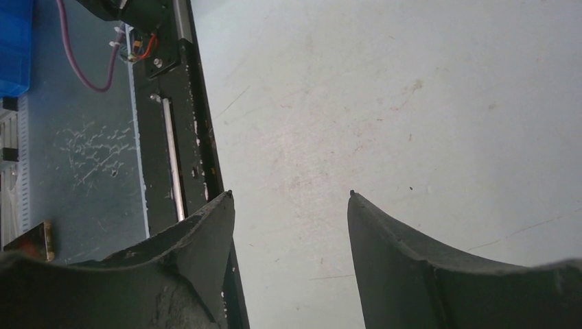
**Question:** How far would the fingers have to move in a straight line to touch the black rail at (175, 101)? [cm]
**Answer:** about 37.6 cm

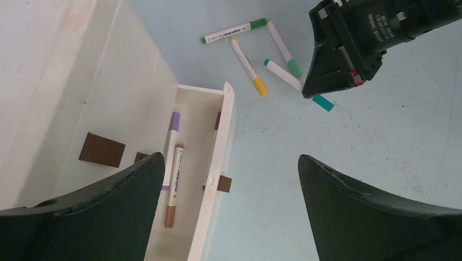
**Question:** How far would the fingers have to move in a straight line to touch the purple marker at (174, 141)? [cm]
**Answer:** about 23.3 cm

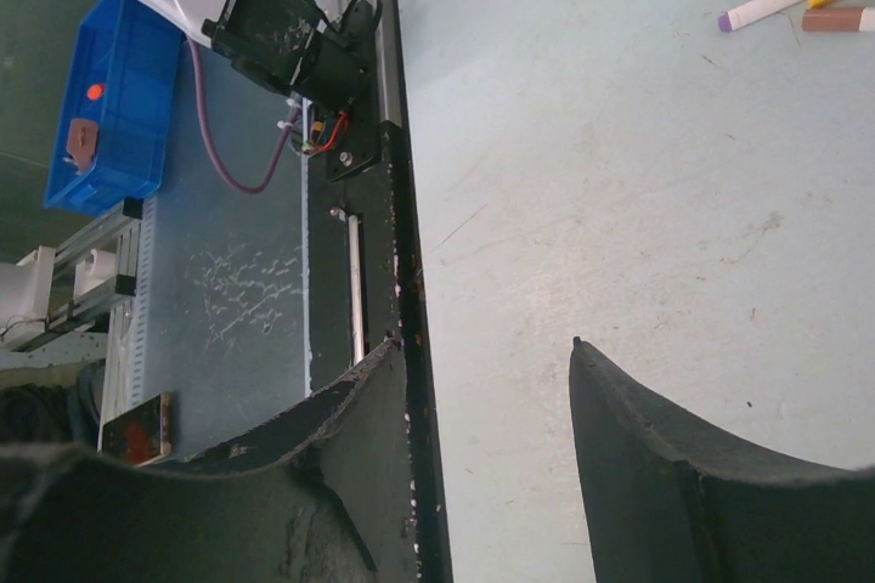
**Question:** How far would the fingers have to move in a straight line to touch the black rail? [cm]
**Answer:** about 38.1 cm

